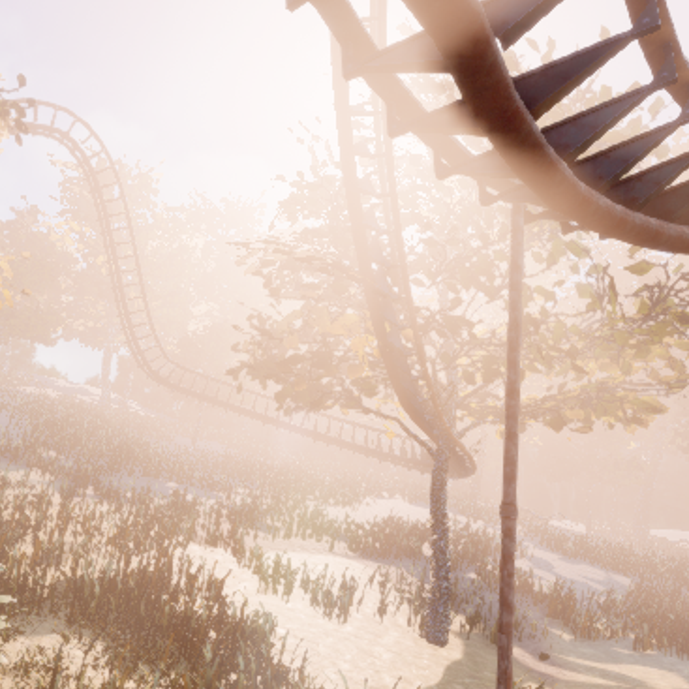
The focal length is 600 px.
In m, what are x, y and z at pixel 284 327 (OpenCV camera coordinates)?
(-1.97, -0.48, 18.75)

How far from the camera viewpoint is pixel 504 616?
6.79m

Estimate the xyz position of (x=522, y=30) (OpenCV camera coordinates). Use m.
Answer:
(1.22, -2.19, 4.46)

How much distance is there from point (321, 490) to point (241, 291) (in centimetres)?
3632

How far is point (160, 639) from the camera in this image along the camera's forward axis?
48.6 ft

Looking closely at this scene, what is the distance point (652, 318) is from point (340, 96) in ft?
36.9

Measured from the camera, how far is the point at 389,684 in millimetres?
15346

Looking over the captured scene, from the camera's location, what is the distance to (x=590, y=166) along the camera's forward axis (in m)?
6.61

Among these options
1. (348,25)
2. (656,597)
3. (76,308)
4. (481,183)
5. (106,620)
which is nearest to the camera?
(348,25)

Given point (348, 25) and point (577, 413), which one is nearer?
point (348, 25)

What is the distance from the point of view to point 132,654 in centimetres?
1394

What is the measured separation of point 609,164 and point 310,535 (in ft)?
82.7

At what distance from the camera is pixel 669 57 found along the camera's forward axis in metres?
5.48

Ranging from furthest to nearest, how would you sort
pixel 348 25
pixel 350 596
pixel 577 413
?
pixel 577 413 → pixel 350 596 → pixel 348 25

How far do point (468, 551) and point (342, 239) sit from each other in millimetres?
20417

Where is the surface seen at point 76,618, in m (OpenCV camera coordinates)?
(-6.95, 7.08, 14.61)

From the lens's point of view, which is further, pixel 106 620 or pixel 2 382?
pixel 2 382

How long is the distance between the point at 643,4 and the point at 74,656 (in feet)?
50.9

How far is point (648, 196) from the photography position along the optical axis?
702 cm

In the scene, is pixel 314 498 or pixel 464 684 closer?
pixel 464 684

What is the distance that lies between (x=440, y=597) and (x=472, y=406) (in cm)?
912

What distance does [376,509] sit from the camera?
43.1 metres

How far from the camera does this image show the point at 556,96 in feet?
16.8
